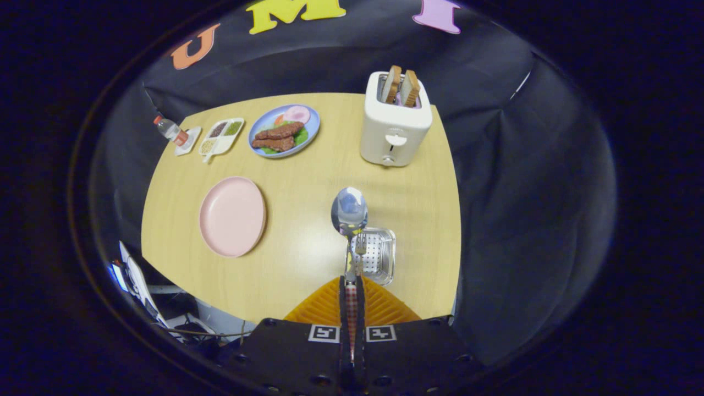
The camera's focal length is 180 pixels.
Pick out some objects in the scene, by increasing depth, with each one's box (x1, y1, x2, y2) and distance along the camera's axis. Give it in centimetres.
1. bread slice: [400, 70, 420, 107], 25.0 cm
2. bread slice: [381, 65, 402, 103], 27.5 cm
3. white toaster: [360, 72, 432, 167], 28.9 cm
4. pink plate: [199, 177, 266, 257], 34.6 cm
5. brown cooked meat: [252, 136, 294, 152], 38.6 cm
6. brown cooked meat: [255, 122, 304, 140], 39.0 cm
7. blue plate: [248, 104, 320, 158], 43.1 cm

